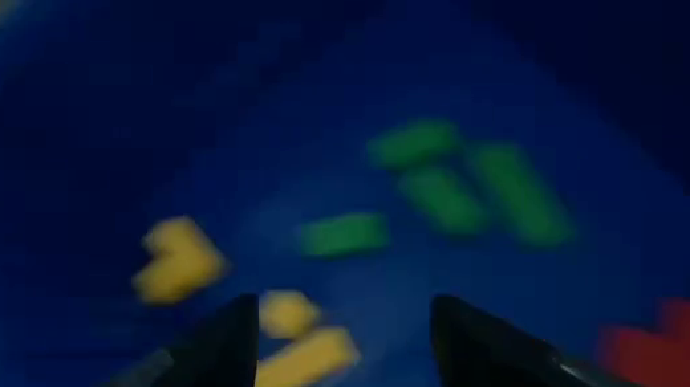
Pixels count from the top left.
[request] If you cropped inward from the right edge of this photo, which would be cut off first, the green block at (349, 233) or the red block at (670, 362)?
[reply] the red block
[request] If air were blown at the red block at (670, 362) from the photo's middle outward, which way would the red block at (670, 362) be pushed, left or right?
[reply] right
